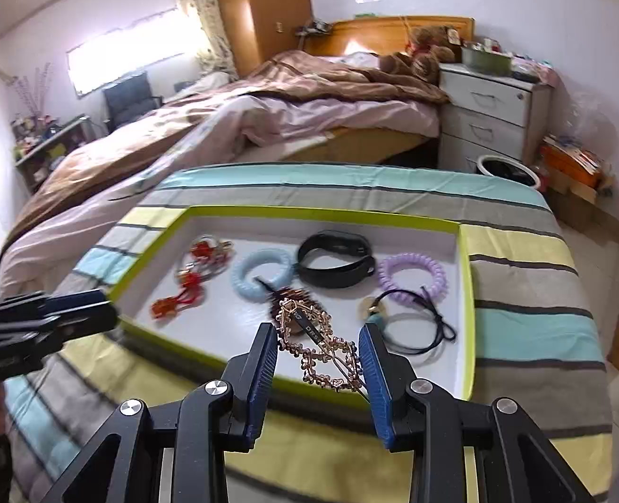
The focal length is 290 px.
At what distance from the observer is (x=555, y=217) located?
0.973 metres

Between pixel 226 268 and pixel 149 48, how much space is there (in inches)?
117.16

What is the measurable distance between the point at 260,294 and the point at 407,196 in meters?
0.195

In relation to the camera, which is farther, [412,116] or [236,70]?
[236,70]

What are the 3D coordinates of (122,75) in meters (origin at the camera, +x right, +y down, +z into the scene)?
(-1.772, -1.668, 1.940)

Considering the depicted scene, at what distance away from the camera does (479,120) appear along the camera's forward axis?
2.963 ft

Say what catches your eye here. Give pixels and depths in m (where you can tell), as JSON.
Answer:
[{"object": "brown beaded tie", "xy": [304, 297]}, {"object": "gold hair clip", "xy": [318, 349]}, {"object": "teal bead", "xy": [377, 319]}, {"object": "striped tablecloth", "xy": [526, 283], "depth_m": 0.194}, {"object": "lime-green tray", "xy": [468, 302], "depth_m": 0.163}]

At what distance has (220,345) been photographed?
7.85 inches

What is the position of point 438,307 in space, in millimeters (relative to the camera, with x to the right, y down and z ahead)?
(95, 40, 195)

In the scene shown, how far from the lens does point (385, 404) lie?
0.071 meters

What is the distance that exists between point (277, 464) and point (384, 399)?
107mm

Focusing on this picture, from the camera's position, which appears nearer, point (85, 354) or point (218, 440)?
point (218, 440)

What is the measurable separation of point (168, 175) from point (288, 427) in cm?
64.3

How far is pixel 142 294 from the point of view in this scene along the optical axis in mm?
246

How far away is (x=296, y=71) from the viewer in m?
1.590

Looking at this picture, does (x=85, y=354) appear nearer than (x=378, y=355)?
No

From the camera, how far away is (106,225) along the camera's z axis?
56.6 centimetres

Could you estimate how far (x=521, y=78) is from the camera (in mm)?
707
